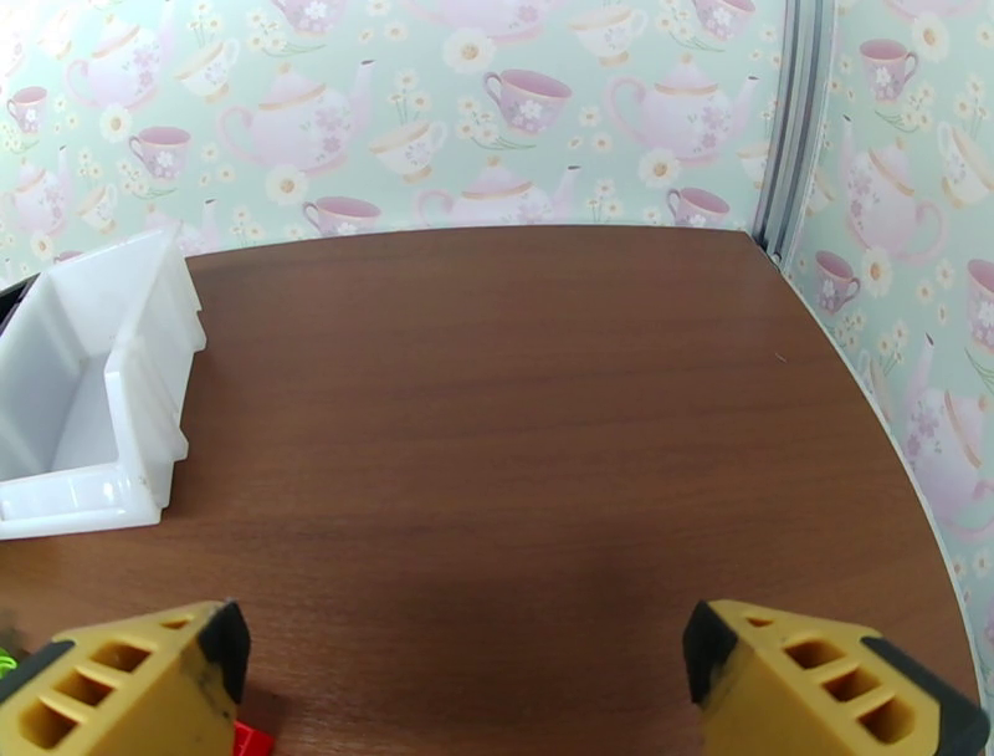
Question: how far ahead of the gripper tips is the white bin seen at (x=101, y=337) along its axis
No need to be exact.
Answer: 0.21 metres

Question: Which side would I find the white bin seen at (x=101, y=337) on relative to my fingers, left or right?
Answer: left

